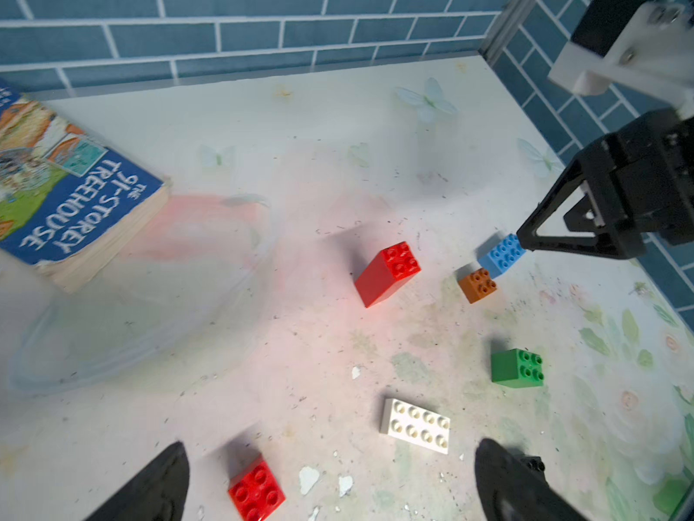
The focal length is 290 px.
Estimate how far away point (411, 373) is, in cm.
31.8
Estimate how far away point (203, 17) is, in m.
0.36
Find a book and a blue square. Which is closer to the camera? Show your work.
Book: at (27, 179), depth ≈ 26.0 cm
Blue square: at (252, 35), depth ≈ 39.8 cm
Depths: 26.0 < 39.8
Answer: book
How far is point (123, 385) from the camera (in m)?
0.25
